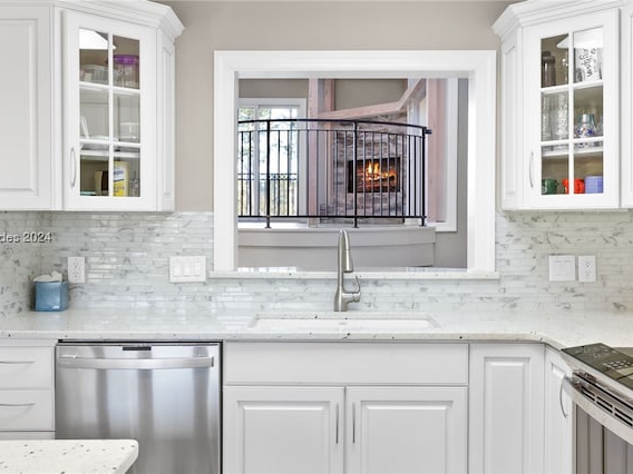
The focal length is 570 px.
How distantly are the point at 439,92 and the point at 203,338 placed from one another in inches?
158

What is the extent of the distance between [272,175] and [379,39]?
15.4 feet

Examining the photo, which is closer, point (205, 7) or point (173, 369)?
point (173, 369)

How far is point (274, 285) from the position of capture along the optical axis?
2.80m

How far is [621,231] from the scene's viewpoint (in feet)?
8.93

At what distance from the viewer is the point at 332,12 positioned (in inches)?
109

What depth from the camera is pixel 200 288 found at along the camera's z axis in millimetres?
2798

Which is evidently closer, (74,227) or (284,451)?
(284,451)

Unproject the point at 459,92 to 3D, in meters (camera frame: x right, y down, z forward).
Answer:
(1.30, -1.31, 5.19)

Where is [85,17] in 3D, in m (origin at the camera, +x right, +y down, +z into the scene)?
(-0.96, -0.92, 2.41)

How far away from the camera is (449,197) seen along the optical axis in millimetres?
5204

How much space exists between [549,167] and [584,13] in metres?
0.64

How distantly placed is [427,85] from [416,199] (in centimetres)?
119

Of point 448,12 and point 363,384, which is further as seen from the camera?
point 448,12

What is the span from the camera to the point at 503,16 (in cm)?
254

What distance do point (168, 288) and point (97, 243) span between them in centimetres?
41

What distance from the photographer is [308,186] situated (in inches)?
292

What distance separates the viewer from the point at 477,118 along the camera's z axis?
2.76m

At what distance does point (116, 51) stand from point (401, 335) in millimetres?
1706

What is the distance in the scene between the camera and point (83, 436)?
88.2 inches

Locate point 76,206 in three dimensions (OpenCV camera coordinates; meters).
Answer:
(-1.00, -0.13, 2.42)
